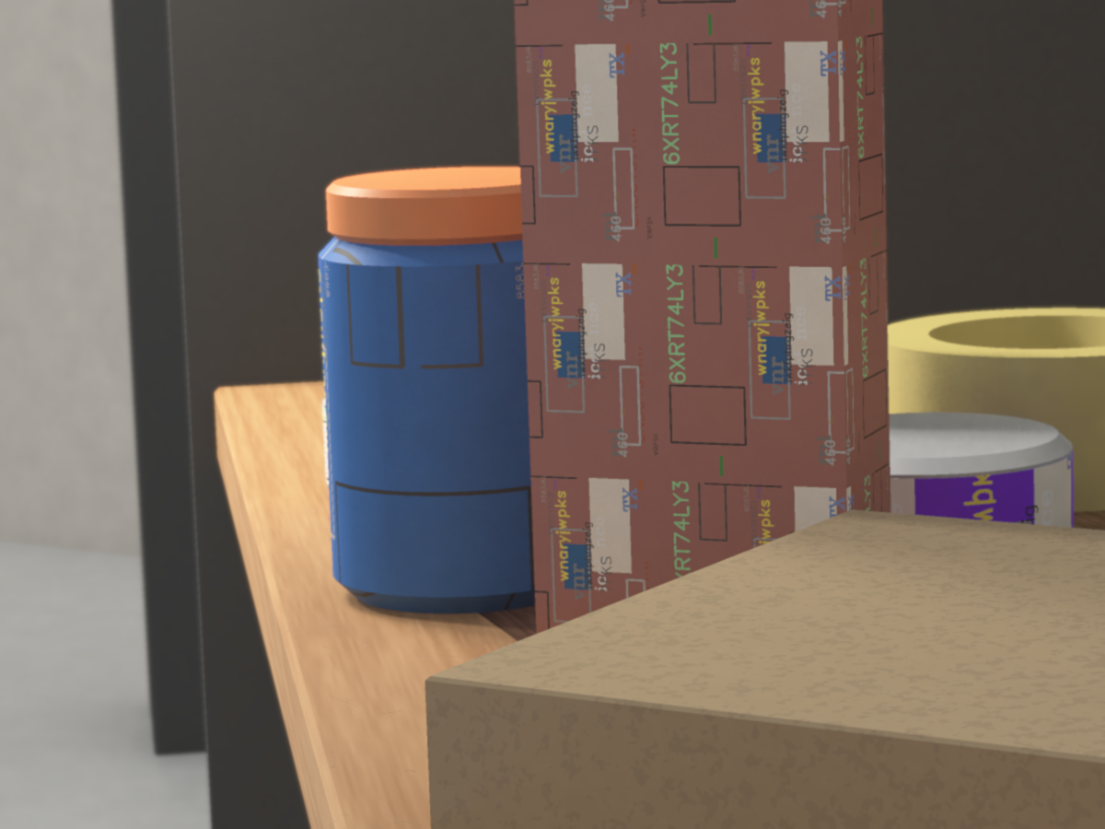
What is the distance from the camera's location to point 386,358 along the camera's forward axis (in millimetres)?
894

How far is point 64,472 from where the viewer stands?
5172 millimetres

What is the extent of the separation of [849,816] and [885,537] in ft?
0.56

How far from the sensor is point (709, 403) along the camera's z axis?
81.1 centimetres

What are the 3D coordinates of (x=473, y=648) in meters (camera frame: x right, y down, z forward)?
(-0.021, 0.061, 0.866)

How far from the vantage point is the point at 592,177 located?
81.3cm

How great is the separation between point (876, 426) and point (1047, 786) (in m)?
0.25

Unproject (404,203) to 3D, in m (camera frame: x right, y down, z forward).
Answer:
(-0.040, -0.056, 0.887)

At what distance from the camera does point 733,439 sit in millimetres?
810

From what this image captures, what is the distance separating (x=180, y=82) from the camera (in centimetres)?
130.4

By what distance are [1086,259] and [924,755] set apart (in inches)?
31.62

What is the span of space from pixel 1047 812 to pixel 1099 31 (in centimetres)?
81.9

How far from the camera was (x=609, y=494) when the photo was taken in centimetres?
82.5

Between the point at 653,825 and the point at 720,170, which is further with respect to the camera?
the point at 720,170

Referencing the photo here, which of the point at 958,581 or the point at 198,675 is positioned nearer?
the point at 958,581

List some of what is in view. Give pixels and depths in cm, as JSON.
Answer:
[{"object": "jar", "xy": [428, 390], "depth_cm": 89.1}]

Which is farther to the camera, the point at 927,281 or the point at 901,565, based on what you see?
the point at 927,281

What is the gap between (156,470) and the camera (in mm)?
3889
